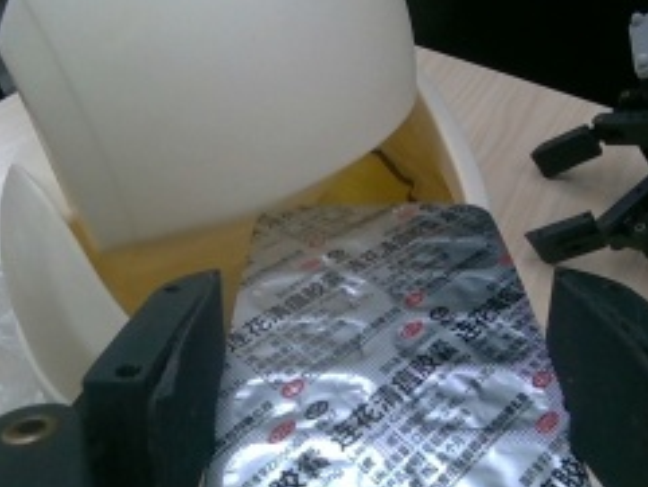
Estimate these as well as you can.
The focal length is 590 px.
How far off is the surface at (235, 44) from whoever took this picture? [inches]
Around 4.3 inches.

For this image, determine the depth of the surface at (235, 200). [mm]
Around 121 millimeters.

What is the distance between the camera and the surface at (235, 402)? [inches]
Around 3.5 inches.

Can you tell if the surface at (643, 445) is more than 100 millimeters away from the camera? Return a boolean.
False

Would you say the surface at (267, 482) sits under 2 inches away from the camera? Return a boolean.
False

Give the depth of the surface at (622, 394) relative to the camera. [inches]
Around 3.0 inches.

